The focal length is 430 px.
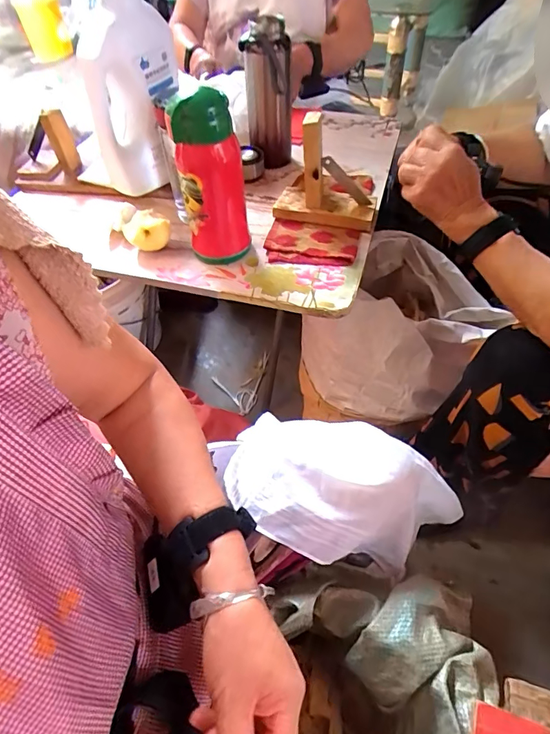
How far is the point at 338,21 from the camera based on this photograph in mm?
890

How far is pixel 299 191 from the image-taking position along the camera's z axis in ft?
2.179

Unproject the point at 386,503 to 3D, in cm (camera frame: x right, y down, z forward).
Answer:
(11.0, 13.5, 42.6)

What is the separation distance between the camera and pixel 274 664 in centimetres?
28.3

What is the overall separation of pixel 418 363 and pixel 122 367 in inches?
19.89

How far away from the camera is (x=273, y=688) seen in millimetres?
273

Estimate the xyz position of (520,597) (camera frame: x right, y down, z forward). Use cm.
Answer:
(43.0, 40.4, 75.4)

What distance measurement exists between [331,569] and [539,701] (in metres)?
0.214

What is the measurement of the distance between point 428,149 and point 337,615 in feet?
1.757

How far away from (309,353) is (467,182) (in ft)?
1.255

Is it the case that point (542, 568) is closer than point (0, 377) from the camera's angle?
No

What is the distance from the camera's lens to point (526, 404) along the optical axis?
0.521m

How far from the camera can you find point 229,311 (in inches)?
46.79

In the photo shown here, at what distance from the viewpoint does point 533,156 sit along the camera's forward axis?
28.44 inches

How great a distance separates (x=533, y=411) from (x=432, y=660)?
0.304 metres

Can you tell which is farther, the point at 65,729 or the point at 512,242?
the point at 512,242

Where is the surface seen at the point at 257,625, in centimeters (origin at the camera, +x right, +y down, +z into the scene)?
(-1.2, 17.5, 29.2)

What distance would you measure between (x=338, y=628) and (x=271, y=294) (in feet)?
1.269

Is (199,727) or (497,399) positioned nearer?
(199,727)

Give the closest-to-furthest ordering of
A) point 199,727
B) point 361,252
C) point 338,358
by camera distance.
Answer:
point 199,727, point 361,252, point 338,358

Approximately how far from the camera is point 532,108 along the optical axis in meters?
2.006

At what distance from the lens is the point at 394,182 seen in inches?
38.45

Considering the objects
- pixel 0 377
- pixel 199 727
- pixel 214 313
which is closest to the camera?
pixel 0 377
